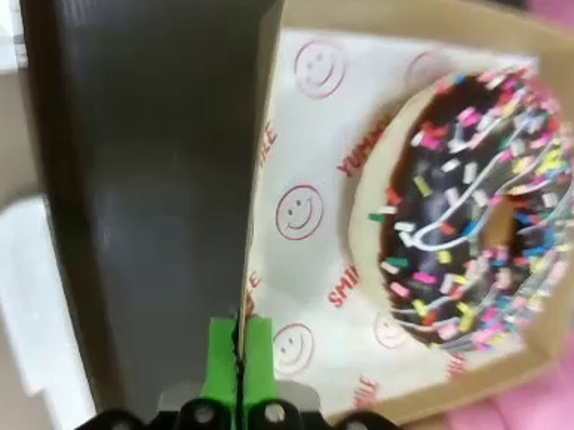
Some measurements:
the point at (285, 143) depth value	166 millimetres
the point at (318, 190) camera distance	173 millimetres
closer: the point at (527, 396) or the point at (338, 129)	the point at (338, 129)
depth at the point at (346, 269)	182 millimetres
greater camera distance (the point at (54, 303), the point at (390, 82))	the point at (54, 303)
